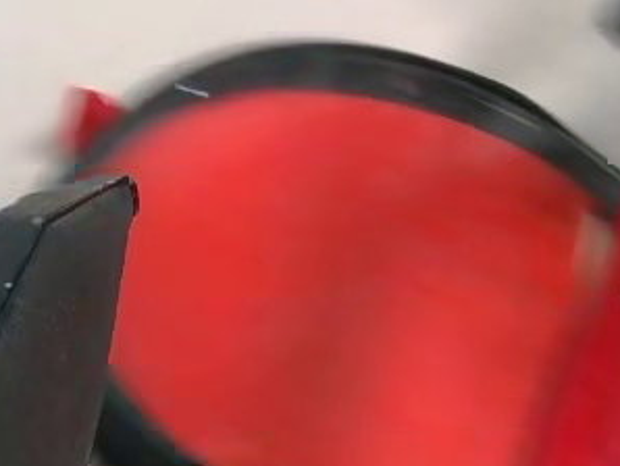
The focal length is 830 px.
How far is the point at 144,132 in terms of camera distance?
0.249 metres

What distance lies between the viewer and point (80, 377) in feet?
0.278

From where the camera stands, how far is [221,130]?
0.259 meters

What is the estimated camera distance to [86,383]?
0.284 feet

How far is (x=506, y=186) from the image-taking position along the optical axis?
26.2cm

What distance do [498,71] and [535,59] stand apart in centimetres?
1.9

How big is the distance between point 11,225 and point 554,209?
0.683 feet

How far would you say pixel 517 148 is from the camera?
0.890 ft

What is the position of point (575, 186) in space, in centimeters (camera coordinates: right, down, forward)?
(8.7, -1.5, 26.3)

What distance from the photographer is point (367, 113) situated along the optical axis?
0.274 meters

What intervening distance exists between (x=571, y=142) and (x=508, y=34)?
0.083 metres

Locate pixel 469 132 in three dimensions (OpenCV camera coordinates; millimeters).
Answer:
(55, -34, 274)

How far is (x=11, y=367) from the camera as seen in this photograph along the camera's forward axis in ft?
0.225

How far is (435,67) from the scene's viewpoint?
0.287 metres

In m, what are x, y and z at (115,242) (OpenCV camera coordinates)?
(-0.023, 0.001, 0.100)
